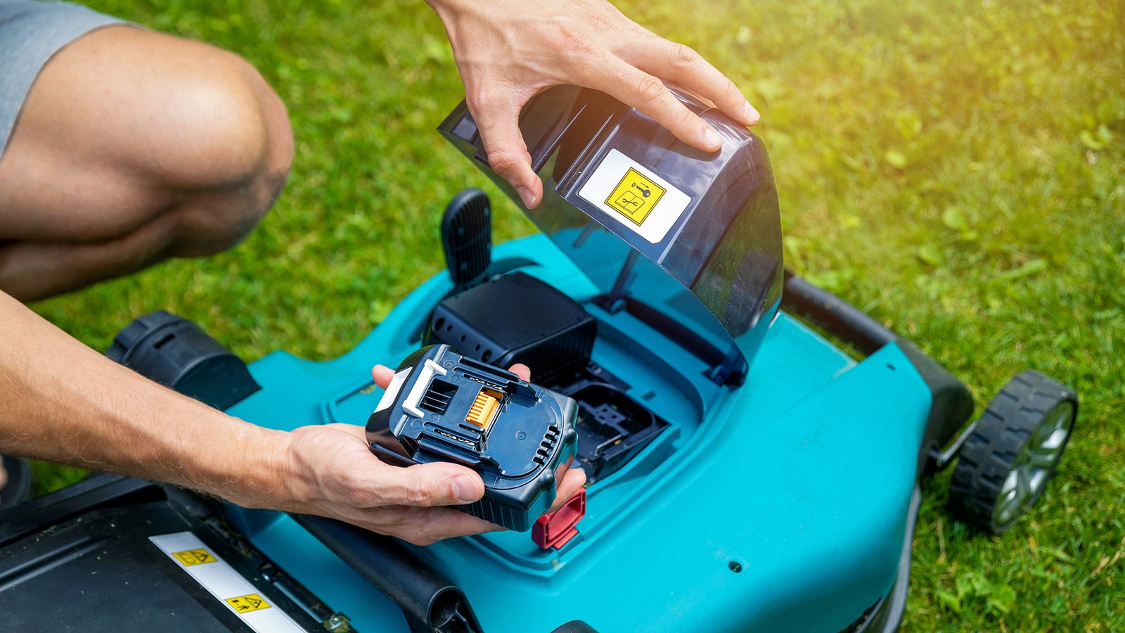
I want to know how far the plastic hinged lid is from the camera.
(1) 17.6 in
(2) 35.7 in
(3) 8.7 in
(4) 4.3 in
2
What's the z-distance of the battery pack at 479,430 from the camera?
(1) 16.8 in
(2) 33.7 in
2
Range to the black wheel at 1012,451?
(1) 43.6 in
(2) 62.4 in
(3) 30.4 in
(4) 89.5 in
1
